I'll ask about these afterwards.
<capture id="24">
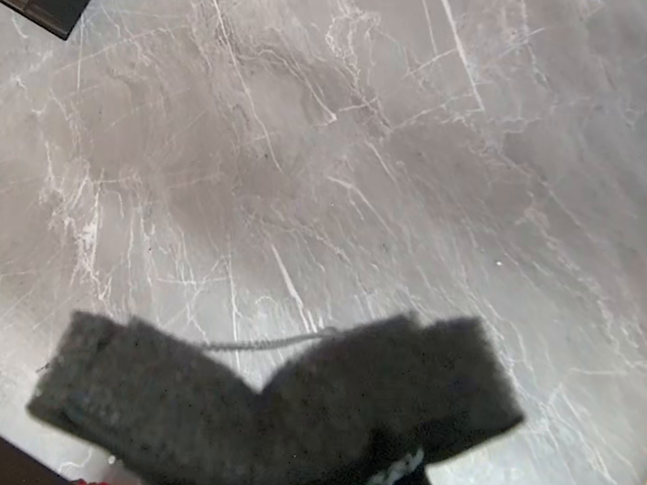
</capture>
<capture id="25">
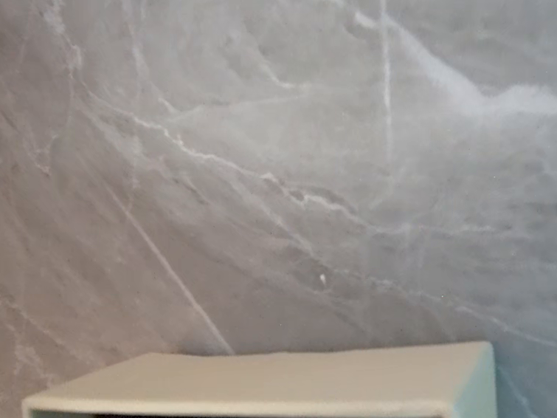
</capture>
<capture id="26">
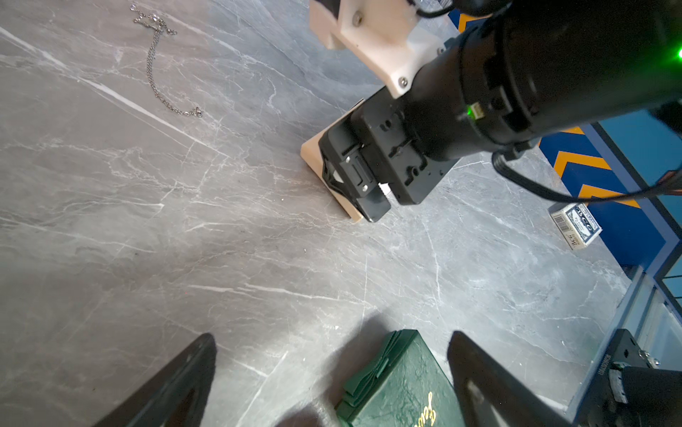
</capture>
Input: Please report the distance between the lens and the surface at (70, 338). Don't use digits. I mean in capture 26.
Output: Fifteen centimetres.
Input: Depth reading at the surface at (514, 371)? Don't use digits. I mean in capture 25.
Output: Nine centimetres.
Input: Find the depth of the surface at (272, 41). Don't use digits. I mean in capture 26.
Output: Thirty-two centimetres.
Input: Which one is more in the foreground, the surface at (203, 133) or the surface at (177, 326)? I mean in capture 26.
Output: The surface at (177, 326).
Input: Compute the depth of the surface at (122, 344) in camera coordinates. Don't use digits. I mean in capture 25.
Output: Fourteen centimetres.
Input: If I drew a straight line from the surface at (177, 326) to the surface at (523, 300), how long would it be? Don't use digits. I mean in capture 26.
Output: Thirty-nine centimetres.
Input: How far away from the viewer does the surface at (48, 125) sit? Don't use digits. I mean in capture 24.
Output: Thirty-six centimetres.
